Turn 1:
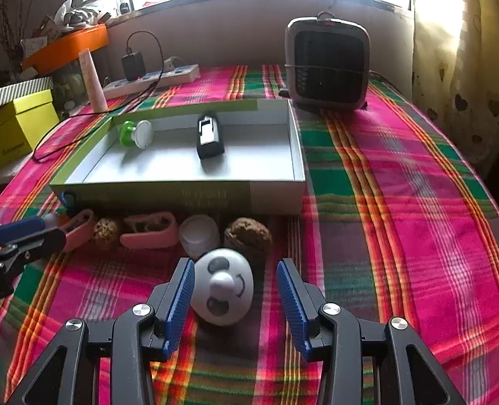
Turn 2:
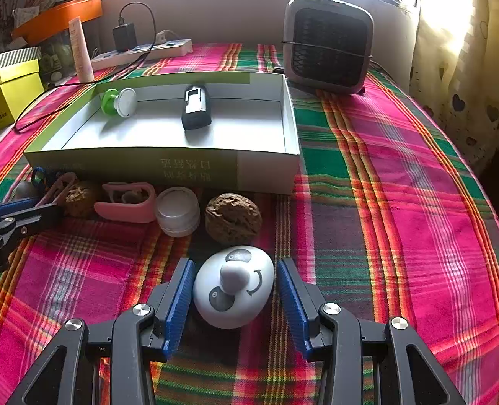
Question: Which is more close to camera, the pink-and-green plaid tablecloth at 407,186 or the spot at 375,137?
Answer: the pink-and-green plaid tablecloth at 407,186

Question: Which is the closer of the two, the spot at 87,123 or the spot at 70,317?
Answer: the spot at 70,317

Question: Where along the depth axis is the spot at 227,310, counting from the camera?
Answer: 9.6 centimetres

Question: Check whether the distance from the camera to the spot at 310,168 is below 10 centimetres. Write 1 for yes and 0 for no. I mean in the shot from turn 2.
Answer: 0

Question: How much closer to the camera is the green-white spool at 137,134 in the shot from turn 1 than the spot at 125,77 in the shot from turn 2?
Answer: 8.8 centimetres

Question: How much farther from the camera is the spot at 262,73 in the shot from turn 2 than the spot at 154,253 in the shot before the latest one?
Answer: 6.5 centimetres

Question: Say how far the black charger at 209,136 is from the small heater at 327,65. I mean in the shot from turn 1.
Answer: 18.6 centimetres

